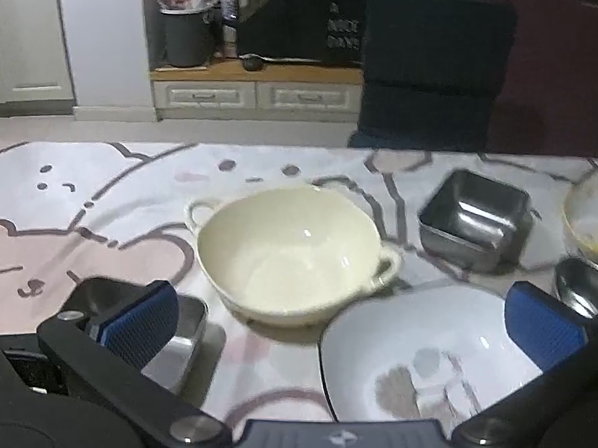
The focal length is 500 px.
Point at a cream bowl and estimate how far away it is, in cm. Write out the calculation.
Pixel: (290, 257)
Opposite edges: (201, 271), (383, 242)
Size in the image = √((383 - 201)² + (271 - 242)²) = 184 px
Physical size ≈ 18.0 cm
Depth = focal length · physical size / size in the image = 500 · 18.0 / 184 = 48.9 cm
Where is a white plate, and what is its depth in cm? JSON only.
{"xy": [423, 356], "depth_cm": 42.7}
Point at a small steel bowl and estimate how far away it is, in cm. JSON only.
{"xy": [592, 290], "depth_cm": 46.7}
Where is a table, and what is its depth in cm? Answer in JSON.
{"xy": [12, 217], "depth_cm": 54.0}
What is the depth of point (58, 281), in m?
0.465
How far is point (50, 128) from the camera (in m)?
2.187
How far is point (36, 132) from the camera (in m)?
2.164
